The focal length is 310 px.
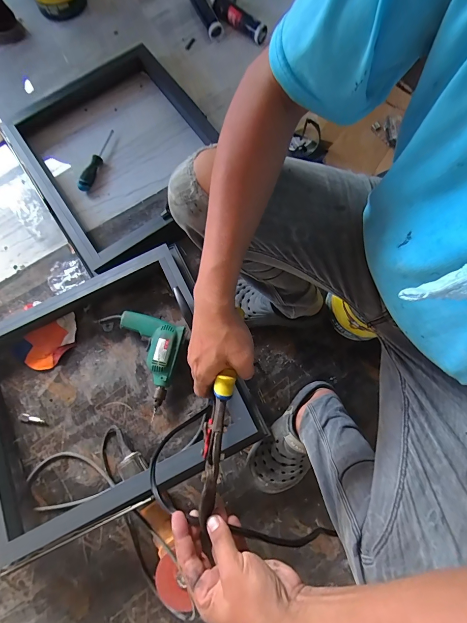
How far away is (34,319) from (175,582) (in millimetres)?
623

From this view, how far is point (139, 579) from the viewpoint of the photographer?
2.159 ft

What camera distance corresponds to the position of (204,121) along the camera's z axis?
0.915 meters

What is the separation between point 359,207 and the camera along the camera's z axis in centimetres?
41.8

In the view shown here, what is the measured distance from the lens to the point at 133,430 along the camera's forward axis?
2.365ft

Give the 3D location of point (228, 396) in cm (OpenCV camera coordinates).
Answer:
(-0.6, 9.6, 34.9)

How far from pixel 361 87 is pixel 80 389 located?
0.776m

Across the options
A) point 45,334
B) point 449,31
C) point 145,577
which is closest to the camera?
point 449,31

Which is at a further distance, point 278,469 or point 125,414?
point 125,414

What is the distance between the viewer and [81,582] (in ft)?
2.130

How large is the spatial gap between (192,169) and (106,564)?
2.622 feet

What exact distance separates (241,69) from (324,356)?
93.8cm

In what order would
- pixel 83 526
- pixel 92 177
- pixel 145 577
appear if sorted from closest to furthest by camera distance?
pixel 83 526, pixel 145 577, pixel 92 177

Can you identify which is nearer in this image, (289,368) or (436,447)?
(436,447)

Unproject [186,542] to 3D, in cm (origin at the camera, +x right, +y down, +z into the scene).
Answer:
(-4.9, 23.9, 31.8)

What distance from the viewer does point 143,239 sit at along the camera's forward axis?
2.555 feet

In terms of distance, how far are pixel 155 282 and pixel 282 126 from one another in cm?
56.1

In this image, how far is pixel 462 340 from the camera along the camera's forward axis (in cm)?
29.5

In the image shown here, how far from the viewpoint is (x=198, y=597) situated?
0.285 meters

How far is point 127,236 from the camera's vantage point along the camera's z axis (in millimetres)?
777

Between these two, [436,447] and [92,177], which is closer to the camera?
[436,447]

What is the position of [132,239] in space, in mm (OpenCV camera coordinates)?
(-252, -178, 769)

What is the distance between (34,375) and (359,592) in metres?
0.774
